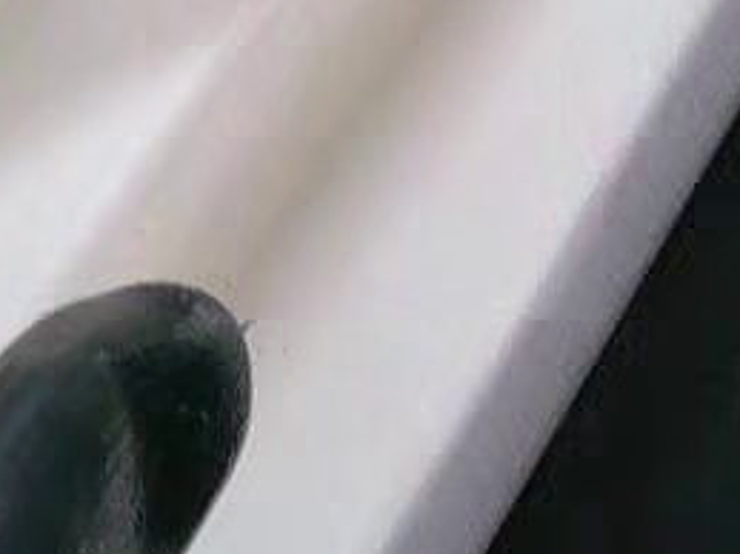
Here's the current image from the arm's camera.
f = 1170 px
1. Say the depth of point column 121, row 544. Measure in cm.
7.4 centimeters
2. quick check: point column 21, row 472 or point column 538, row 21 closer to cam?
point column 21, row 472
3. Please determine how far apart point column 121, row 544 and point column 538, row 21 are. Measure in cm.
16.0 centimeters
4. please estimate depth for point column 138, row 458
Measure in cm.
7.8 centimeters
5. how far away is point column 95, row 364 from the camera in this shot
Measure in cm.
7.8 centimeters
6. Tell me how far into the scene point column 164, row 344 sits, measured from the camera. Measure in cm.
8.5 centimeters
7. What's the as-the-crow-flies distance from point column 138, row 458 to point column 21, row 472, in cm?
1.2 centimeters
